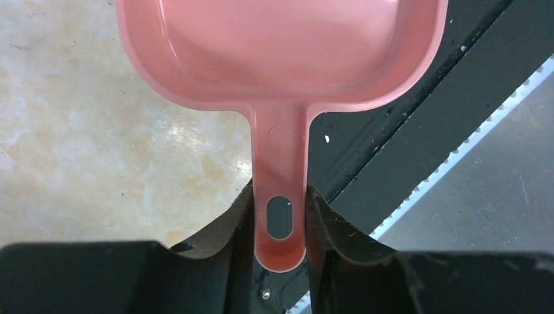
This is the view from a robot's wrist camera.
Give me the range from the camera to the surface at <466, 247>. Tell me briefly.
It's roughly 27.8 cm from the lens.
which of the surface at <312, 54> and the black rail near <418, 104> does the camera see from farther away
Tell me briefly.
The black rail near <418, 104>, by depth.
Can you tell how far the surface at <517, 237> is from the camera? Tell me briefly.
Depth: 27.9 cm.
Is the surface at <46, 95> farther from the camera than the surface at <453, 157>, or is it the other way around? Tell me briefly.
The surface at <453, 157> is deeper.
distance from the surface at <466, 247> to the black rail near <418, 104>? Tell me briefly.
They're about 16.8 cm apart.
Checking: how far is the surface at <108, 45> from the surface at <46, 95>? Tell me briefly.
Estimated: 5.7 cm.
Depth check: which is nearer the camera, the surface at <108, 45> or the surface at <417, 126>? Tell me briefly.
Should be the surface at <108, 45>.
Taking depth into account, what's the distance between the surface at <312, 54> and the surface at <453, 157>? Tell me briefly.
Just about 16.3 cm.
